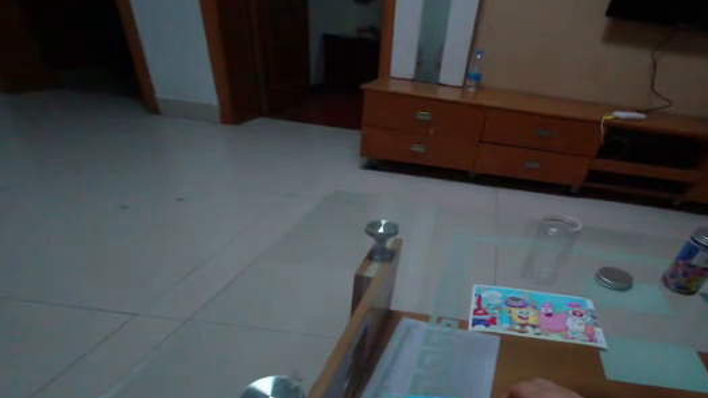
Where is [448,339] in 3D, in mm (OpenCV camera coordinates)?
(184, 369, 793)

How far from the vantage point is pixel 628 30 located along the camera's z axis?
160.4 centimetres

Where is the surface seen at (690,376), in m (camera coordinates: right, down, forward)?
(0.346, 0.246, 0.348)

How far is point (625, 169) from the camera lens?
152.6cm

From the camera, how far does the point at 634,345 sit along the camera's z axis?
394 mm

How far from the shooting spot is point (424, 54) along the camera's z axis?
1.859 meters

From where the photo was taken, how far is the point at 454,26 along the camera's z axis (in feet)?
5.784

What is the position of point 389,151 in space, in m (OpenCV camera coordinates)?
(0.158, -0.261, 1.809)

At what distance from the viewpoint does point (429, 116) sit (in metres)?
1.669

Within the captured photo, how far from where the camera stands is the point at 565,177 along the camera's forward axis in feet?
5.284

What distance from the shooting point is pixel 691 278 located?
0.463m

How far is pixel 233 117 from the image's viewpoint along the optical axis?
2.460 m

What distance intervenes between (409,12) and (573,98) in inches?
32.95
